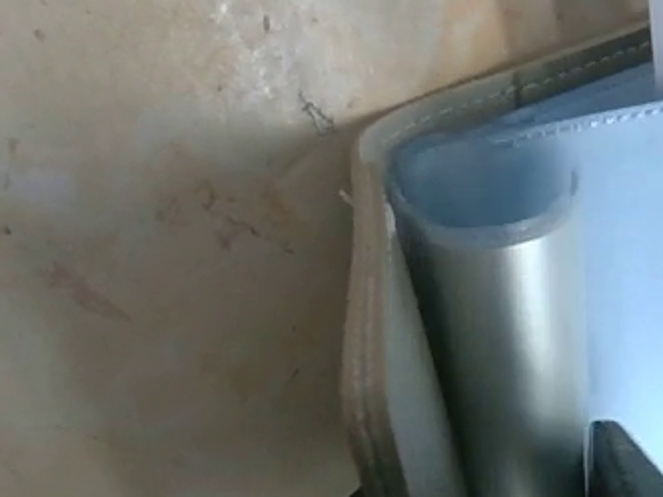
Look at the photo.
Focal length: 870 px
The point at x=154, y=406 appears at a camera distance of five inches.
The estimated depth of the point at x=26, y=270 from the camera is five inches.
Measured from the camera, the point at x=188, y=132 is five inches away.
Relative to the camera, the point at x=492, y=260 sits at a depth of four inches.
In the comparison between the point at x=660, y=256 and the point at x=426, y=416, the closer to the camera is the point at x=426, y=416.
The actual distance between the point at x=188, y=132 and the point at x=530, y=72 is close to two inches.
